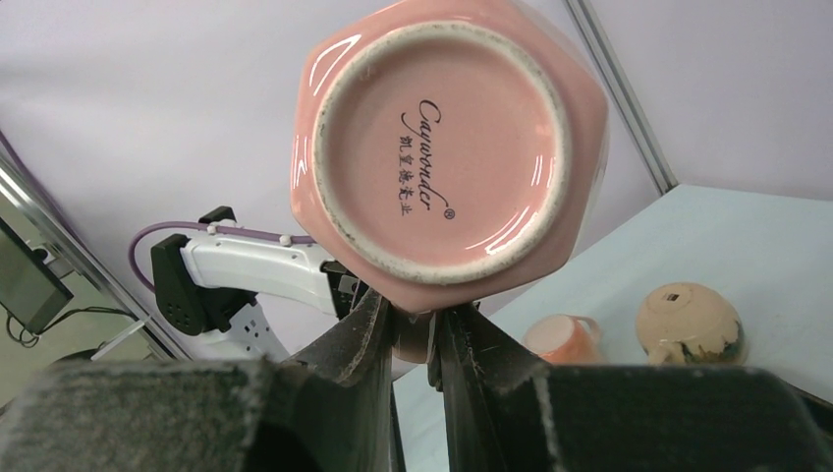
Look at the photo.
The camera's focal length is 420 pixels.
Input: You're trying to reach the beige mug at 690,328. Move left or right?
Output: right
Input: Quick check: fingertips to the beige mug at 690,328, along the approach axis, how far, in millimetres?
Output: 121
